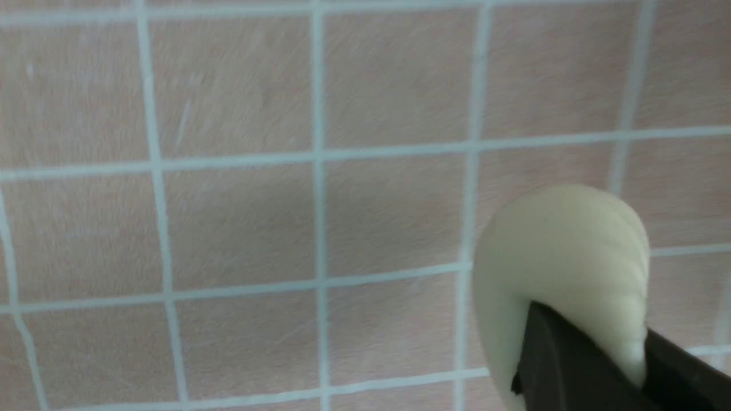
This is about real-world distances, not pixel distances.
Euclidean distance the spot at (176, 117) to the spot at (107, 153) - 2.4 centimetres
the spot at (461, 67) z distance from camera - 15.5 centimetres
farther of the spot at (245, 384) and the spot at (176, 117) - the spot at (245, 384)
depth reading for the spot at (367, 348) - 18.0 centimetres
viewer distance to the spot at (260, 90) - 15.3 centimetres
the spot at (107, 153) camera depth - 15.6 centimetres
the spot at (53, 371) range from camera - 17.7 centimetres
